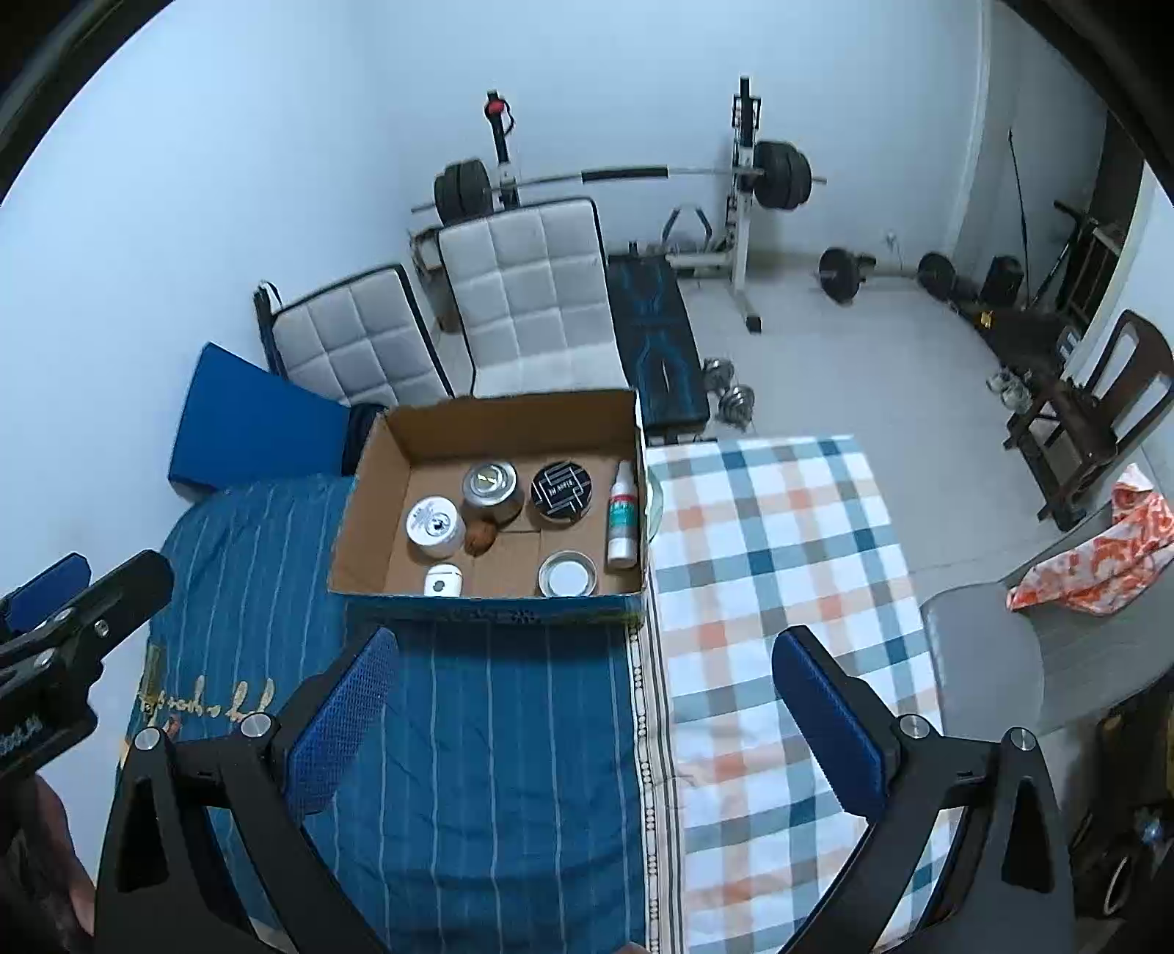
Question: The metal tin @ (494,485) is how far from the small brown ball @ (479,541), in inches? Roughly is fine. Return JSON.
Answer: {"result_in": 3}

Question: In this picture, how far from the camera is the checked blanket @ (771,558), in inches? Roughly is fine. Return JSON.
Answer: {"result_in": 19}

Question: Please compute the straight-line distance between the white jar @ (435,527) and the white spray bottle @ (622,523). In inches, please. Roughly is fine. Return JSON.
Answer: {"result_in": 8}

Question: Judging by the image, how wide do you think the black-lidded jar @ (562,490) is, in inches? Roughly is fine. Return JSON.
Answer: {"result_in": 3}

